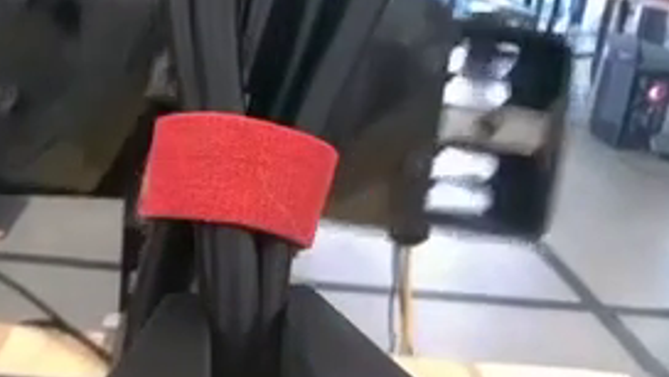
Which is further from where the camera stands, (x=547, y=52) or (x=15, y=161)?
(x=547, y=52)

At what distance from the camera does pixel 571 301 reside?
3.005 meters

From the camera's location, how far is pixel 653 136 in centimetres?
495.0

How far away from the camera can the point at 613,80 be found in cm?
515.8

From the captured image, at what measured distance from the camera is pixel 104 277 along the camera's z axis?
2.624 meters

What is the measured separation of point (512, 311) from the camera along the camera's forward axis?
2.876 metres

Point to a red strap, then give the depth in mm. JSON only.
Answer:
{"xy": [237, 173], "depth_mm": 96}

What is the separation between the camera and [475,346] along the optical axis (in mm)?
2596

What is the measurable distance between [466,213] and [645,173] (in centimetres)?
462.9

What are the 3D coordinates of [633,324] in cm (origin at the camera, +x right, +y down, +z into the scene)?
(95.2, 44.6, 290.4)

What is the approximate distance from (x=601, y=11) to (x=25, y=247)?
13.377 ft

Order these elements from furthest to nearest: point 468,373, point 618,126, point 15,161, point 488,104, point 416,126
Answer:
point 618,126
point 468,373
point 488,104
point 416,126
point 15,161

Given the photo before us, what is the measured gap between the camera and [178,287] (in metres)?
0.104

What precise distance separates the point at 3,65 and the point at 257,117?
3.75 inches

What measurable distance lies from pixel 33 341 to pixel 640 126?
186.10 inches

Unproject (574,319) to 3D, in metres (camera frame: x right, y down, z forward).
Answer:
(0.766, 0.432, 2.883)

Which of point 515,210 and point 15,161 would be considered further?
point 515,210

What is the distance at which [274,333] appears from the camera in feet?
0.308
